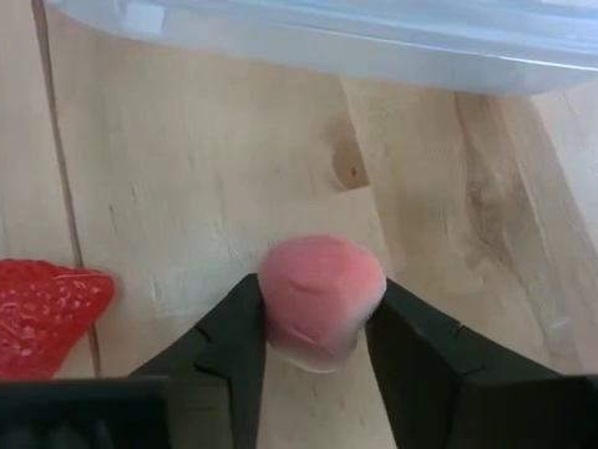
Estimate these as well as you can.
Depth to the point at (x=456, y=394), please. Answer in cm. Digits only. 6.4
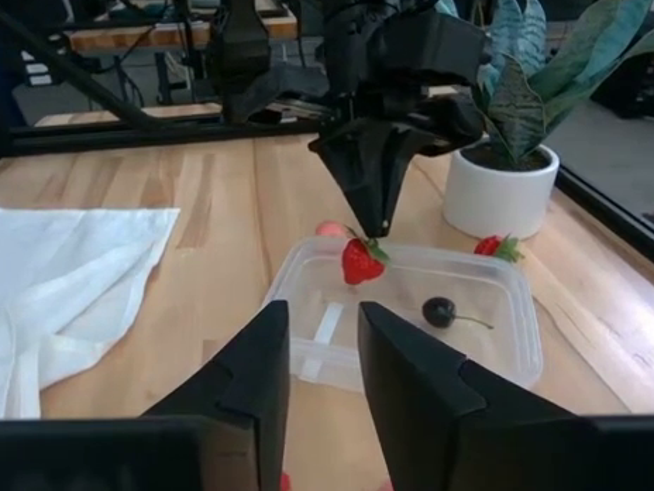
Depth to the point at (x=31, y=326), please. Answer in cm. Digits only. 33.4
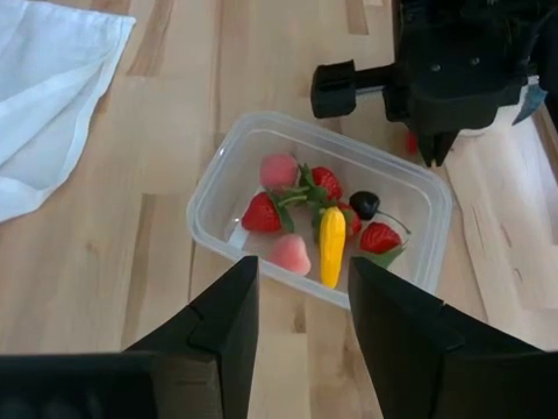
Depth to the dark round berry @ (x=365, y=204), please. Answer in cm. Digits only. 30.7
